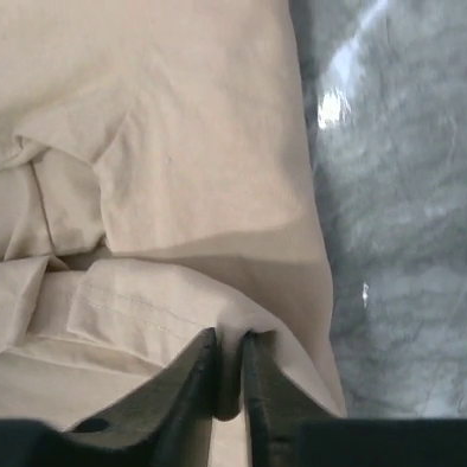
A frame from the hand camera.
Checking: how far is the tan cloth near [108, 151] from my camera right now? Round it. 19 centimetres or so.
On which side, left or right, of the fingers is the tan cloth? Should be left.
